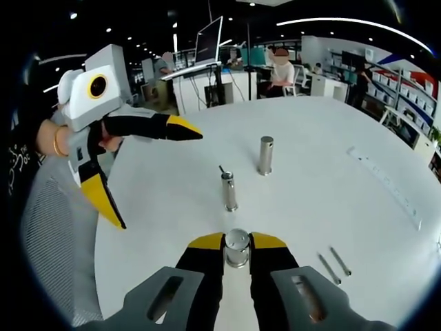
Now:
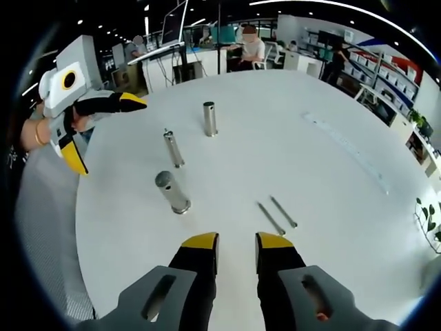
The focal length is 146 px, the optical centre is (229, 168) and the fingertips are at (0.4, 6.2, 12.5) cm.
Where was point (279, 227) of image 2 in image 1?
[336, 277]
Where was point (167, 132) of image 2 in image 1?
[227, 174]
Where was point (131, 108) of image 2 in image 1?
[182, 136]
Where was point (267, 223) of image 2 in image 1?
[325, 272]
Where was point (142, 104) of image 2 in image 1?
[197, 133]
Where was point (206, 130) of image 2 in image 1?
[259, 168]
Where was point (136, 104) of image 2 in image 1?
[187, 132]
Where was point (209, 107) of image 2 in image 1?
[267, 144]
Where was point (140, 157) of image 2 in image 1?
[182, 191]
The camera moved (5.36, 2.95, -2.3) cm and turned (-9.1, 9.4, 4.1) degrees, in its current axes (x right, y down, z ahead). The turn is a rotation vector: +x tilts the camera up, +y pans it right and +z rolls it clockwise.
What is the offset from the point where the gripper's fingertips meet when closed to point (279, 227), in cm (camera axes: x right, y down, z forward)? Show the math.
Same point in image 1: (336, 277)
Lens distortion: too large to triangulate
Depth by eye ≈ 16.3 cm
Right of the camera ≈ 6.3 cm
Down from the camera ≈ 7.4 cm
From the fingertips = (right, down, depth) − fingertips = (6.3, 7.4, 16.3) − (0.4, 6.2, 12.5) = (5.9, 1.2, 3.8) cm
Between the fingers? no
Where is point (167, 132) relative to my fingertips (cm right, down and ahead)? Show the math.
Same point in image 1: (227, 174)
Lens distortion: too large to triangulate
Depth by eye ≈ 18.0 cm
Right of the camera ≈ -8.2 cm
Down from the camera ≈ -4.9 cm
From the fingertips = (right, down, depth) − fingertips = (-8.2, -4.9, 18.0) − (0.4, 6.2, 12.5) = (-8.6, -11.1, 5.5) cm
Between the fingers? no
